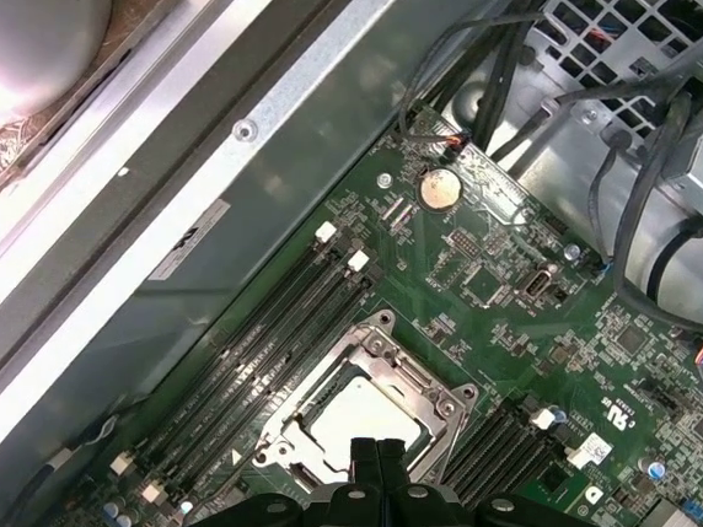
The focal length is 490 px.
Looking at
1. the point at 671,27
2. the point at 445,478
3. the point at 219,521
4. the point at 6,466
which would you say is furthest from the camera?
the point at 445,478

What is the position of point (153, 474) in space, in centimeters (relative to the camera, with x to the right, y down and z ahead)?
(-9.6, 10.2, 23.1)

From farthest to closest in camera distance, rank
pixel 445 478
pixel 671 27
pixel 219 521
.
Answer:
pixel 445 478 > pixel 671 27 > pixel 219 521

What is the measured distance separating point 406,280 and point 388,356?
0.127ft

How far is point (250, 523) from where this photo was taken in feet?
0.31

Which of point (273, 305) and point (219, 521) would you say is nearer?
point (219, 521)

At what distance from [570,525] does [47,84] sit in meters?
0.30

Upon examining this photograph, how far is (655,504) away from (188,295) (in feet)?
0.80

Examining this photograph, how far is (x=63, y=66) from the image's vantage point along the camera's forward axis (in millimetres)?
257

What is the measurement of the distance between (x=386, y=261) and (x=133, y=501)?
0.580ft

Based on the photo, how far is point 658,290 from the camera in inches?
9.69

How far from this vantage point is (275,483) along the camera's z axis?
0.24 metres

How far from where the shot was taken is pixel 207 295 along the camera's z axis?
0.653ft

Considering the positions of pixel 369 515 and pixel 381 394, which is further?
pixel 381 394

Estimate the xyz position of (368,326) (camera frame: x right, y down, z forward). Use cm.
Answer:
(0.8, 3.1, 24.0)

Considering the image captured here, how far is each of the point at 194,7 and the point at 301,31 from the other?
21.8cm

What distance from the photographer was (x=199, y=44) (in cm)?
27.7

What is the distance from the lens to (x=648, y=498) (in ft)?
0.79

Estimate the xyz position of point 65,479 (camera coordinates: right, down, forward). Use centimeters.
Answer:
(-13.5, 10.2, 22.4)

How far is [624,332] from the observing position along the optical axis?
0.799ft

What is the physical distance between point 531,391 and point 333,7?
0.678 ft

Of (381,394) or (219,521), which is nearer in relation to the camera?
(219,521)

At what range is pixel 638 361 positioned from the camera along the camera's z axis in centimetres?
24.3
